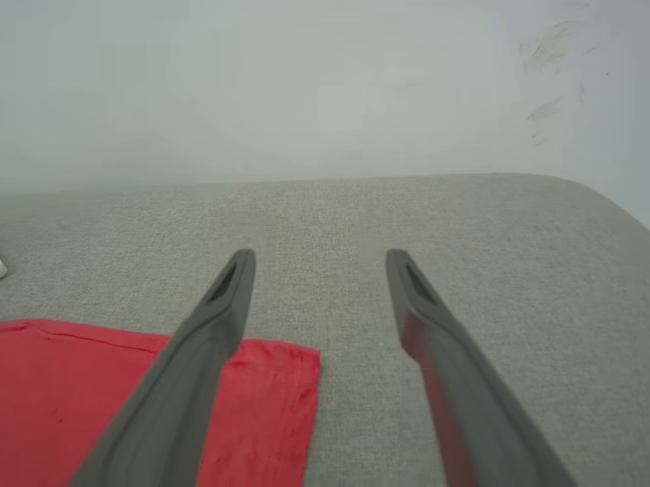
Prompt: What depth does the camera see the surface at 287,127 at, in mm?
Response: 522 mm

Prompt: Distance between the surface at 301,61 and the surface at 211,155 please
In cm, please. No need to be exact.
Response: 21 cm

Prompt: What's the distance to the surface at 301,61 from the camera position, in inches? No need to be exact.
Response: 18 in

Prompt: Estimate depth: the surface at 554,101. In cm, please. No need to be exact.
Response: 49 cm

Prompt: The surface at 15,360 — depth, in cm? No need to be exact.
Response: 20 cm

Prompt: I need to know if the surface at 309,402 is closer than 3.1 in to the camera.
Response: no

